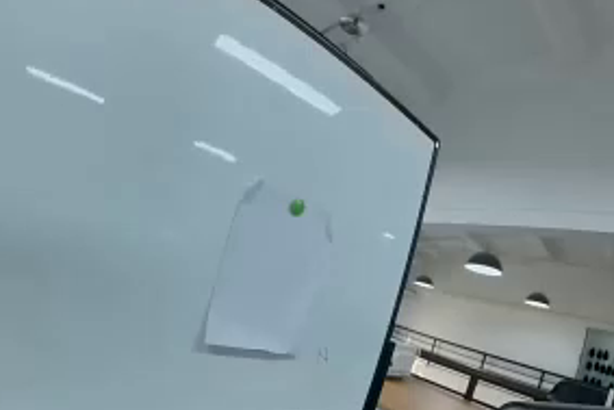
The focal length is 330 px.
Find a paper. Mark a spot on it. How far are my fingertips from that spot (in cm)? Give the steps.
Where the fingertips would meet: pixel (334, 400), depth: about 11.0 cm
Paper: pixel (276, 261), depth: about 59.1 cm
Ahead = object depth - fingertip depth = 59.1 - 11.0 = 48.1 cm
Right of the fingertips: about -7.2 cm
Down from the fingertips: about -3.3 cm
Distance = sqrt(ahead^2 + right^2 + down^2) = sqrt(48.1^2 + (-7.2)^2 + (-3.3)^2) = 48.7 cm
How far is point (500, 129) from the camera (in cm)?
289.3
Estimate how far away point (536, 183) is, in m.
2.472
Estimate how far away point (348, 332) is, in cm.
70.9
